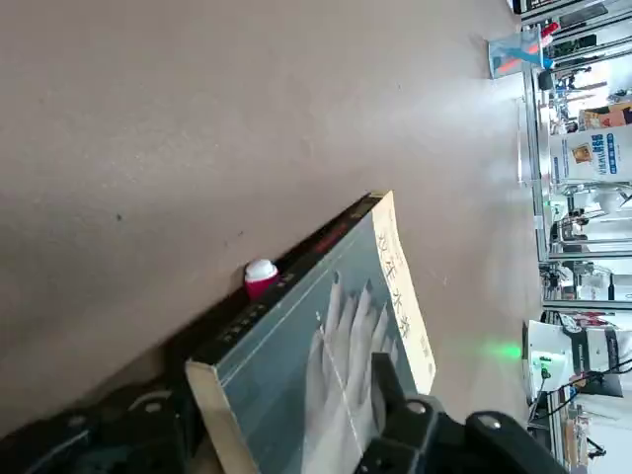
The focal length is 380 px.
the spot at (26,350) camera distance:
4.1 inches
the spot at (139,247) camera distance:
5.3 inches
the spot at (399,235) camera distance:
13.2 inches
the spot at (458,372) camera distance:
18.6 inches
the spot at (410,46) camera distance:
15.4 inches
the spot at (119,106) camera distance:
5.1 inches
